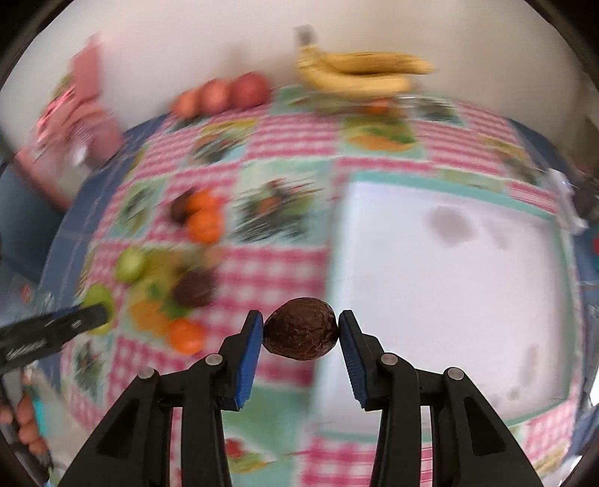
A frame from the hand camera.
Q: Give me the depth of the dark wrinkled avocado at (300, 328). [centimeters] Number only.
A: 10.9
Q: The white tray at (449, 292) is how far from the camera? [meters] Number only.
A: 0.171
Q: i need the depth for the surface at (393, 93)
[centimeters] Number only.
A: 23.9
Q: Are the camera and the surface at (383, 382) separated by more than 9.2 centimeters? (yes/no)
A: no
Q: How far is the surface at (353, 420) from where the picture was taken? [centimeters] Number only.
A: 14.5
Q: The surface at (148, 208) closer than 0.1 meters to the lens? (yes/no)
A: no
